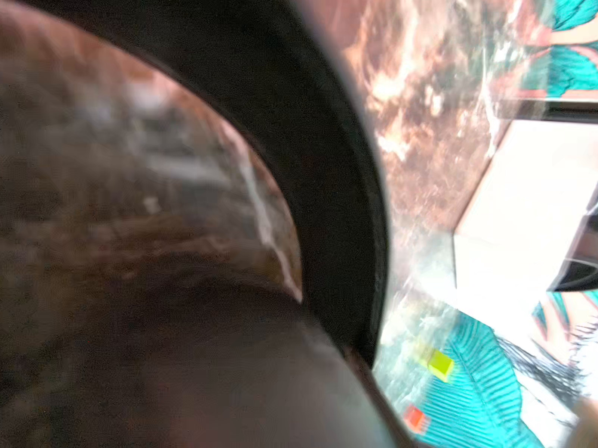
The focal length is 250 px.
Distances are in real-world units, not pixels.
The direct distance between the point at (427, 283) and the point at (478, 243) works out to 6.3 centimetres.
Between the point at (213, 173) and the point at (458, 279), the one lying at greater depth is the point at (458, 279).
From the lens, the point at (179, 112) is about 5.5 centimetres away.
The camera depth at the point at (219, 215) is 6.9 centimetres.
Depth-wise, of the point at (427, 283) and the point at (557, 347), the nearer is the point at (427, 283).
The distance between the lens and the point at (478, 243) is 25.3 centimetres.
